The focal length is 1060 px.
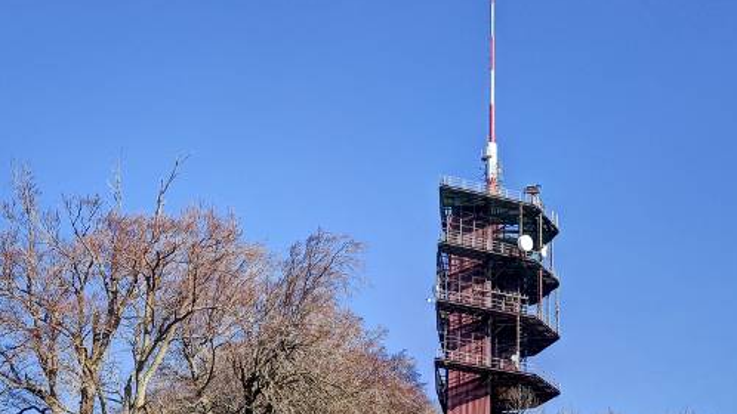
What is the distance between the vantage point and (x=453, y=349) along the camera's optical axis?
63138 mm

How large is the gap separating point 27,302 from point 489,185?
37.7 meters

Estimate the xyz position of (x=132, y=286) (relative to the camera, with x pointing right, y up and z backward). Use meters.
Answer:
(-8.14, -2.73, -36.33)

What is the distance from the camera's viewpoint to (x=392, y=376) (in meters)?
75.4

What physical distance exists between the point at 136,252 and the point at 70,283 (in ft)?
8.04

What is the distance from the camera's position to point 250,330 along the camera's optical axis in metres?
41.1

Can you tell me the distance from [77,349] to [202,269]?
17.8ft

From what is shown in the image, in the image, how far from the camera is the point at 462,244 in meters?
64.5

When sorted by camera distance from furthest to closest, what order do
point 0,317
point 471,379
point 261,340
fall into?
point 471,379
point 261,340
point 0,317

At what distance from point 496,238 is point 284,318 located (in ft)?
84.7

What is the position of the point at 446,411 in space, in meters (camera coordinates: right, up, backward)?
(4.62, -12.20, -62.94)

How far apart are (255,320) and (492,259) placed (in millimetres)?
26082

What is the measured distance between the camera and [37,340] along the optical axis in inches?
1338

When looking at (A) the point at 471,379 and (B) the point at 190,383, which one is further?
(A) the point at 471,379

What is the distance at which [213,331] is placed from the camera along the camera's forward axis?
38.7 meters

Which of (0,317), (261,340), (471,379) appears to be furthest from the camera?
(471,379)

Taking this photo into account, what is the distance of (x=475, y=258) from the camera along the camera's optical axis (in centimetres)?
6466

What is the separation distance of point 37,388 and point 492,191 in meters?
37.1

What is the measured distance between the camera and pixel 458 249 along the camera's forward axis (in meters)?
64.3

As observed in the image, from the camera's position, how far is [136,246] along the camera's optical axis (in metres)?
36.7

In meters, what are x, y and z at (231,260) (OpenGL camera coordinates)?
(-5.10, -2.02, -39.28)

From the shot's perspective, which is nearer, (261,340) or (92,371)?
(92,371)

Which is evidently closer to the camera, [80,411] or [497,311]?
[80,411]
